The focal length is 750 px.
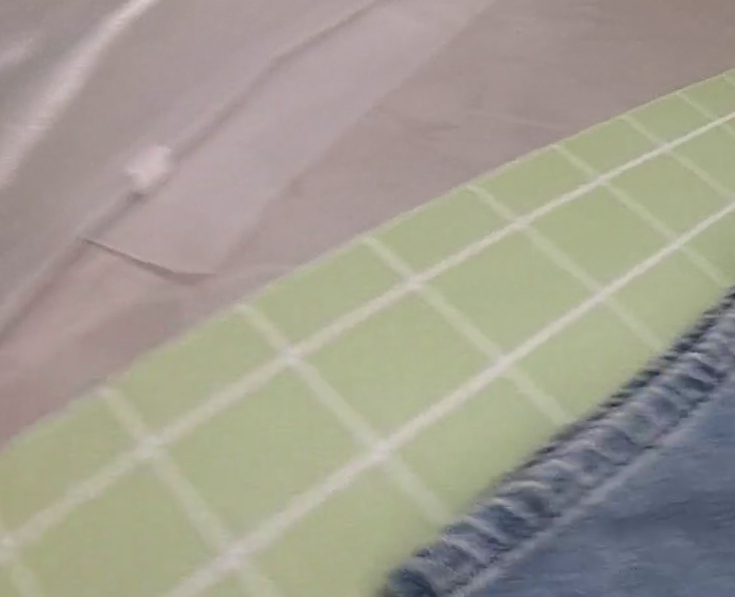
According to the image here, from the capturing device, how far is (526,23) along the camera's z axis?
1.107 feet

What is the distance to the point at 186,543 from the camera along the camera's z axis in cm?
16.5

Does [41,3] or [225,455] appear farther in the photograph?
[41,3]

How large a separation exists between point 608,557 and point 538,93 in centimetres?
19.7

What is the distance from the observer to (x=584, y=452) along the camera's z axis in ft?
0.60

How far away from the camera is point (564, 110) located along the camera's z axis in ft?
0.95

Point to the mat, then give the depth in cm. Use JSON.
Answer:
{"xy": [180, 460], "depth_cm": 17.8}

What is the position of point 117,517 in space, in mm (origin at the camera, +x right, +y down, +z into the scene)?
(-61, 50, 167)

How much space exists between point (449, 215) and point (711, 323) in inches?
3.54

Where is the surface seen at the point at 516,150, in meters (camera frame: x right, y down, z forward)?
(0.054, -0.056, 0.269)

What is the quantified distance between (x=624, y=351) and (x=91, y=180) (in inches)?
6.77

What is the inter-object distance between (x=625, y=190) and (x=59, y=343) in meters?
0.20

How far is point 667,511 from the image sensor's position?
17.5 centimetres

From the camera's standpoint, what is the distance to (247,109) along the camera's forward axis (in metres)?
0.27

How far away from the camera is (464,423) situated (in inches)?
7.53

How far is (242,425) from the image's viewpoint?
18.6 centimetres

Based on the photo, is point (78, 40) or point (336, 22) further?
point (336, 22)

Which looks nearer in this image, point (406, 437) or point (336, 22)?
point (406, 437)
